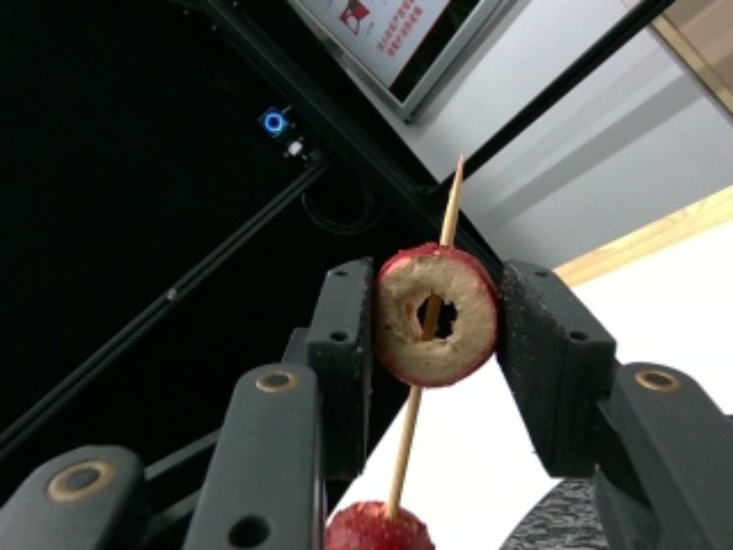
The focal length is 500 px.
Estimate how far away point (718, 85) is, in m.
1.338
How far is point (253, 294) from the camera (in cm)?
135.3
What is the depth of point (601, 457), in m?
0.073
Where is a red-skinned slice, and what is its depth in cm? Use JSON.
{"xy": [429, 269], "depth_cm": 10.4}
